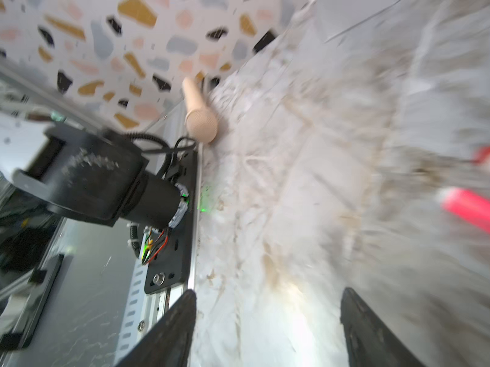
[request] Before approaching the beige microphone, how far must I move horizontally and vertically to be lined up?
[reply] left by 107 mm, up by 30 mm
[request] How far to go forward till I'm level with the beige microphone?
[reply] around 259 mm
